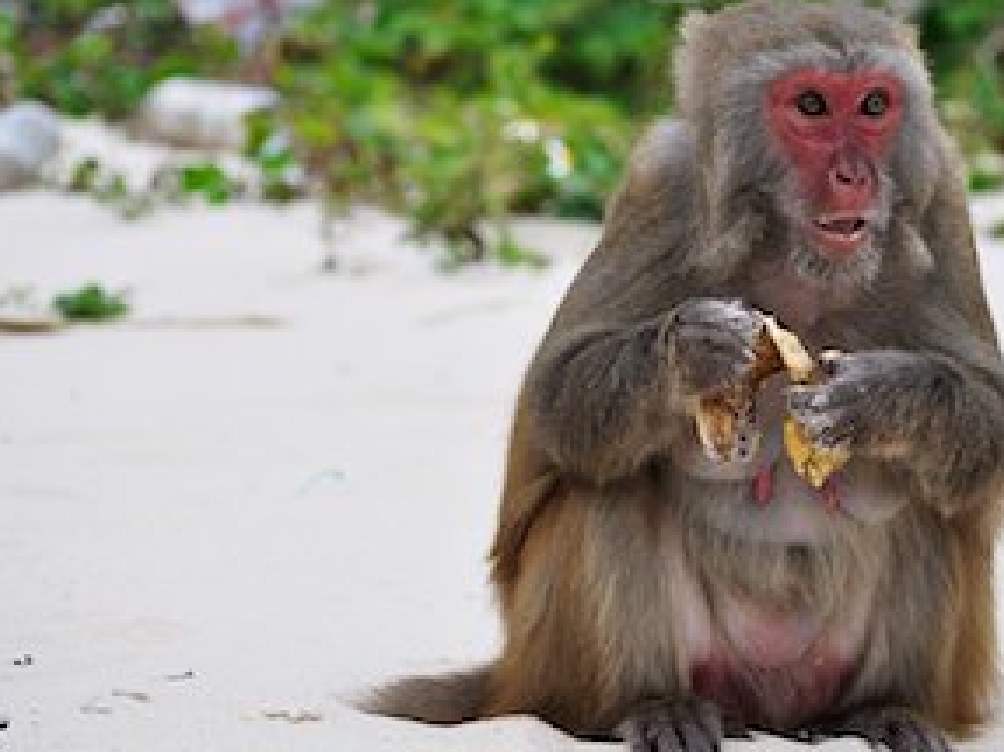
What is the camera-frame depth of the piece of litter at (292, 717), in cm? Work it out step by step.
Edges: (263, 716), (322, 716)
Physical size across the line of sight: about 10.8 cm
Size in the image = 322 - 263 = 59 px
Focal length: about 2470 px
Distance = focal length * physical size / size in the image = 2470 * 10.8 / 59 = 452.1 cm
